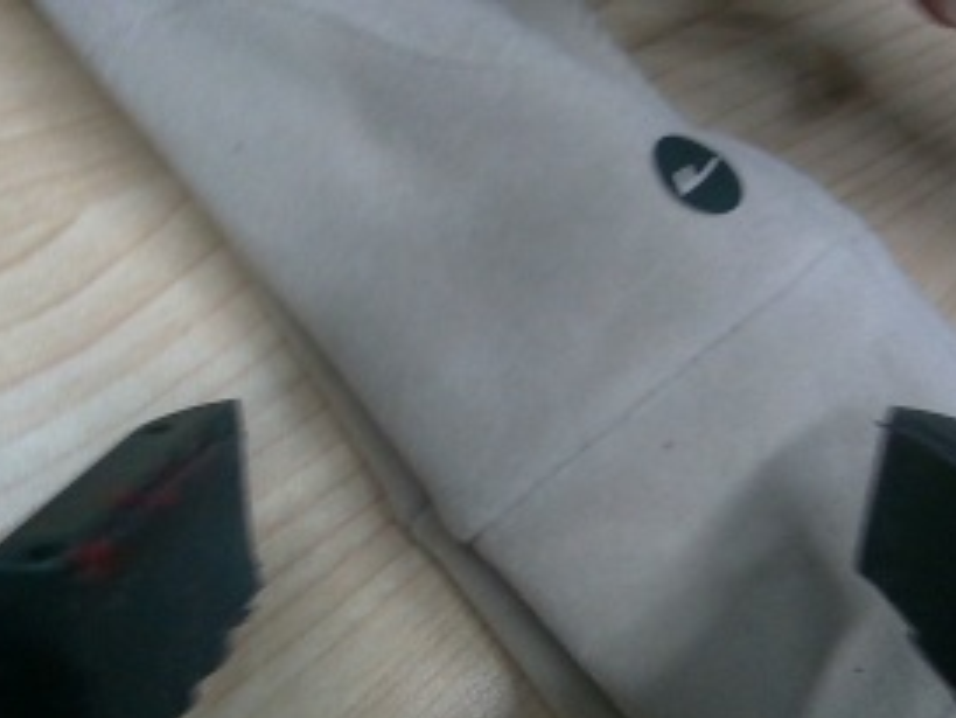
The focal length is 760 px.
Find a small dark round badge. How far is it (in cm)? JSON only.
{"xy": [702, 180], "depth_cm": 10.4}
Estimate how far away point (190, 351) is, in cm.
11.5
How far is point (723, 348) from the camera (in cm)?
10.0
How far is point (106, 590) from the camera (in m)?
0.061
